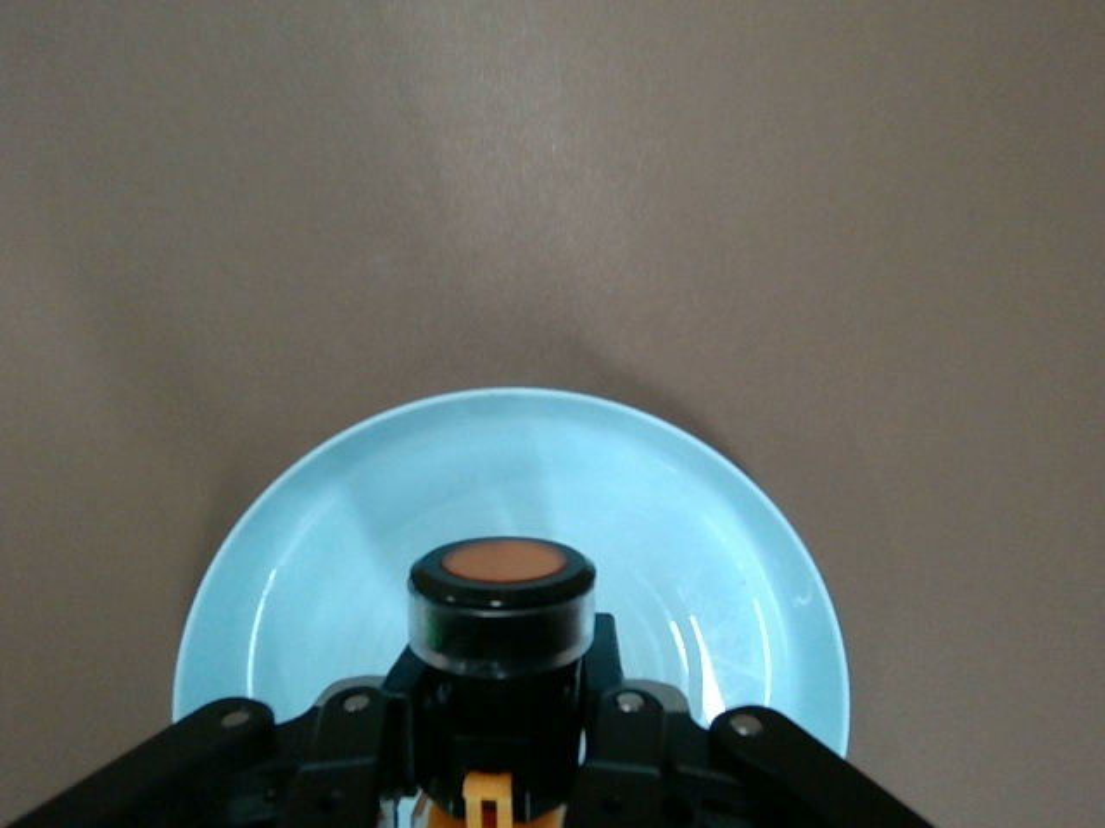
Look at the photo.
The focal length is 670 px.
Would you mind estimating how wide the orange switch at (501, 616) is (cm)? Around 3 centimeters
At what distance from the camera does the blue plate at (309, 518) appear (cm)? Around 19 centimeters
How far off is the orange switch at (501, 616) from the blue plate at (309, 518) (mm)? Around 95 millimeters
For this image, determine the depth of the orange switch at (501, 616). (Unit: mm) Around 112 millimeters
